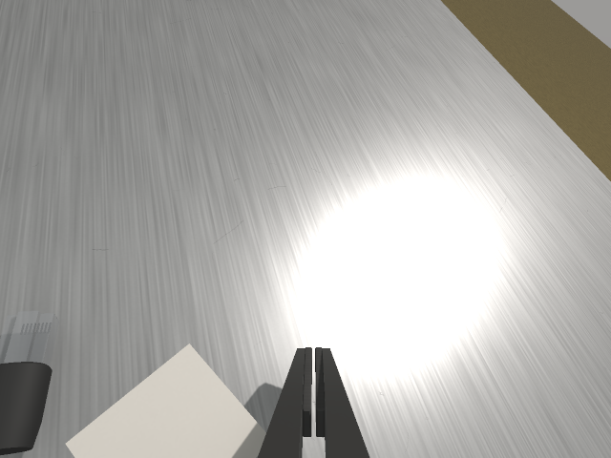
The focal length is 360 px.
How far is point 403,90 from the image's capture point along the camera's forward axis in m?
0.27

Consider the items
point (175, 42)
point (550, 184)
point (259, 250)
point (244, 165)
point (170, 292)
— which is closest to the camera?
point (170, 292)

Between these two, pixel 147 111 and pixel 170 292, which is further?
pixel 147 111

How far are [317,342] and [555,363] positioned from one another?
113 mm

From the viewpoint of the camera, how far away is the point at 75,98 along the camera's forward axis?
0.17m

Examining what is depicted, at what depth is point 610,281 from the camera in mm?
208

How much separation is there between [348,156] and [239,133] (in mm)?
63

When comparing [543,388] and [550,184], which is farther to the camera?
[550,184]

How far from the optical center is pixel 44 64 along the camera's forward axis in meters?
0.18

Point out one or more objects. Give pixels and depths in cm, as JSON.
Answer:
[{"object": "block", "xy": [174, 418], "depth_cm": 8.4}, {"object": "plug", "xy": [25, 377], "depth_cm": 9.5}]

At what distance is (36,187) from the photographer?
0.14 meters

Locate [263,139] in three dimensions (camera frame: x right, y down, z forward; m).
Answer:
(-0.022, -0.048, 0.194)

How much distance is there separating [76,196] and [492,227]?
0.683ft

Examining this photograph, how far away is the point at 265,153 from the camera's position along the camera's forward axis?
0.19 metres

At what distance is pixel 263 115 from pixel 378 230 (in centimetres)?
9.3

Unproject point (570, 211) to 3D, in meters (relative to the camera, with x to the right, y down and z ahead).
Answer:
(0.175, -0.012, 0.238)

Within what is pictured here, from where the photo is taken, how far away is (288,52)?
25.2cm

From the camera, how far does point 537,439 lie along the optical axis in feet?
0.46
